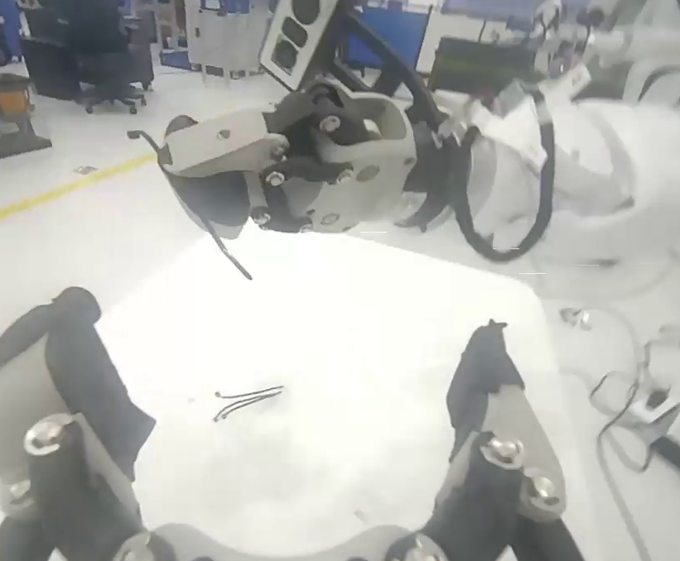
**what is distance between the point at (x=60, y=171) and the point at (x=437, y=63)
(in mm)**
2847

**Need to know if the point at (x=506, y=114) is further from the camera than the point at (x=60, y=171). (yes/no)**
no

**Answer this for the image: the point at (x=364, y=477) closer to the camera than the point at (x=546, y=537)? (yes/no)**
no

**What depth does the camera see the point at (x=437, y=63) at (mm)?**
3140

